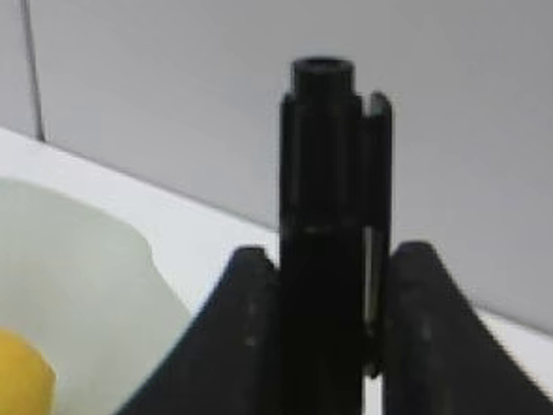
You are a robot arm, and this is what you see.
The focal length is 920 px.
Q1. For this image, determine the depth of the black pen at 327,260. Use a full sentence.
A1. Relative to the camera, the black pen at 327,260 sits at a depth of 0.11 metres.

Q2. The point at 285,267 nearer to the lens than the point at 68,365? Write 1 for yes and 0 for no.
A2. 1

Q3. I want to know how far the point at 160,370 is from the point at 240,53. Use a full sentence.
A3. Between the point at 160,370 and the point at 240,53, the distance is 0.31 metres.

Q4. Which lies at the greater depth: the point at 160,370 or the point at 240,53? Use a full sentence.
A4. Of the point at 160,370 and the point at 240,53, the one with the larger depth is the point at 240,53.

Q5. How far from the point at 68,365 is the black pen at 327,260? Use a full sentence.
A5. Going straight from the black pen at 327,260 to the point at 68,365 covers 0.23 metres.

Q6. how far away is the point at 285,267 from the point at 304,352
Reply in plain English.
A6. Straight-line distance, the point at 304,352 to the point at 285,267: 0.01 metres.

Q7. Out of the point at 304,352 and the point at 443,399, which is closer in? Use a full sentence.
A7. Checking the point at 304,352 against the point at 443,399, the one with less depth is the point at 443,399.

Q8. At what distance from the camera does the point at 154,205 appear? Use a full sentence.
A8. In camera coordinates, the point at 154,205 has a depth of 0.44 metres.

